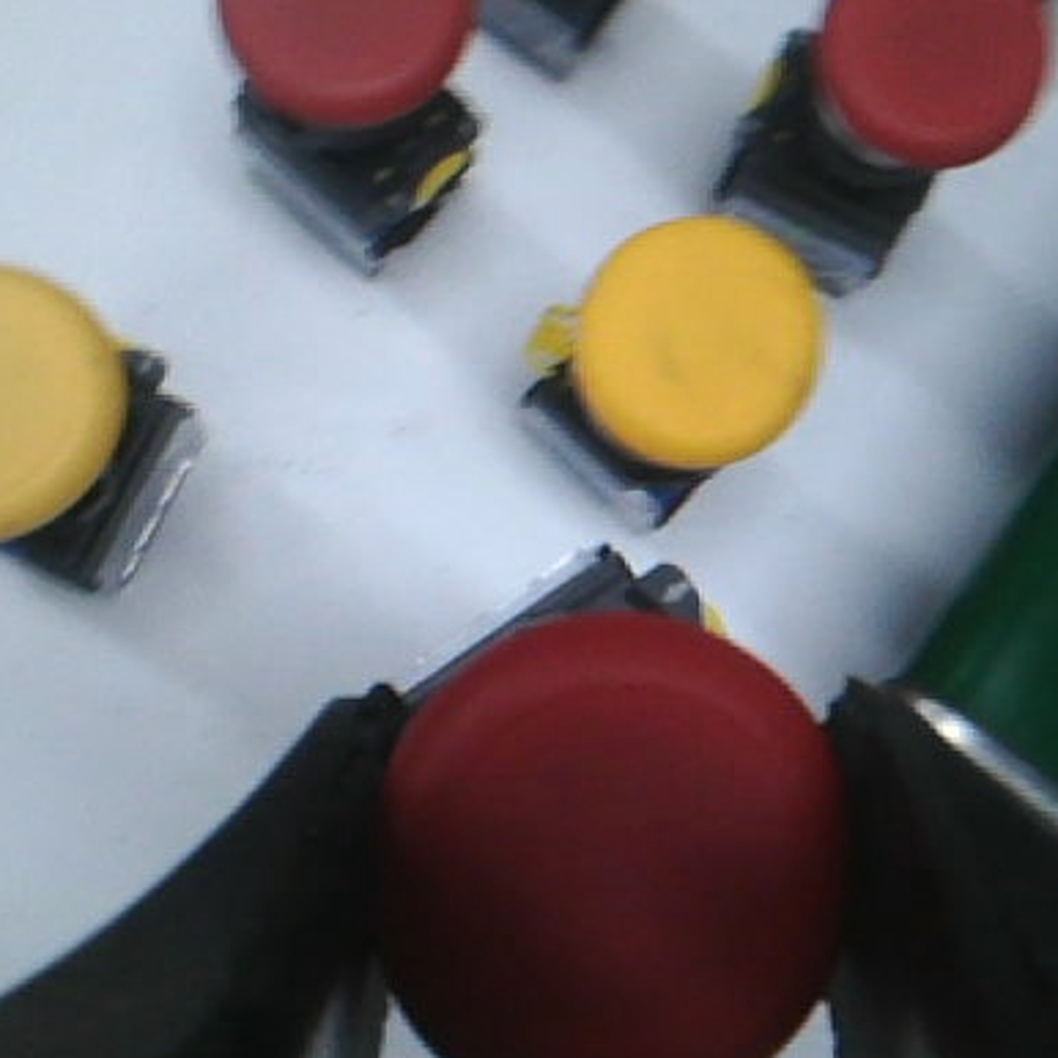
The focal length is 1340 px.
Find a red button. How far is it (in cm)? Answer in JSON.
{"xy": [618, 826], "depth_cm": 10.5}
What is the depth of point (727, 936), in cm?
10.5
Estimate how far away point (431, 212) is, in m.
0.265
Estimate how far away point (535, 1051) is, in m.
0.103
